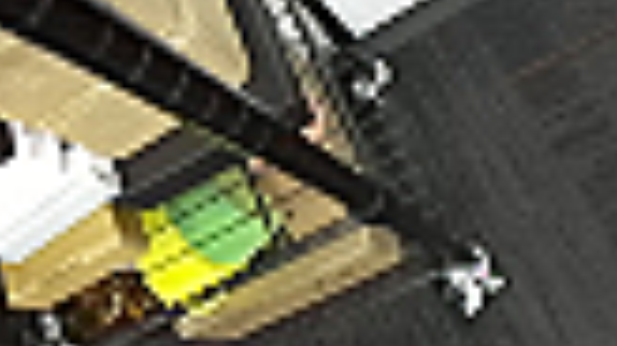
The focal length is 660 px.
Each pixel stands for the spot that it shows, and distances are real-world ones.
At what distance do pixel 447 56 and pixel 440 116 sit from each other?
0.345ft

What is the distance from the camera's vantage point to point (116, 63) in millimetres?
246

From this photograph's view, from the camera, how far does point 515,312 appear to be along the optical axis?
3.343 ft

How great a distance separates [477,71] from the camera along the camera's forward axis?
3.685 ft

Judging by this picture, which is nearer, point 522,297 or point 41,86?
point 41,86

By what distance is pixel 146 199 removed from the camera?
57.4cm

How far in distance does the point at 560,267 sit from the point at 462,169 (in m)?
0.208

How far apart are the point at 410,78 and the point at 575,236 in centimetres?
36.6

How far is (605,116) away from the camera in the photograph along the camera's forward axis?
104.2cm

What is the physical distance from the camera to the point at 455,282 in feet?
3.218

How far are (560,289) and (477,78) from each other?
35.7 centimetres

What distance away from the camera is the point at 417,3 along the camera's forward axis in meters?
1.071

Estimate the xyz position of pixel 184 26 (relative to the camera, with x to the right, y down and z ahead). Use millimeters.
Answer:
(-83, -97, 435)

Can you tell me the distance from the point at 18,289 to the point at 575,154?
0.825 meters

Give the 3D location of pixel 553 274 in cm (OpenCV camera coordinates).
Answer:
(35.8, 15.2, 101.4)

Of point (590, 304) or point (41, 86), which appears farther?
point (590, 304)

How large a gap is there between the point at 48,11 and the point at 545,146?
3.150 ft

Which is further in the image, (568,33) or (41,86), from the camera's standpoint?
(568,33)

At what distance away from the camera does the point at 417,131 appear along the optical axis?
113.6 centimetres

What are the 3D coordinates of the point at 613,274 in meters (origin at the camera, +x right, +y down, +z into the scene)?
(0.430, 0.146, 0.986)

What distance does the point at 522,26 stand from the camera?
1116 millimetres
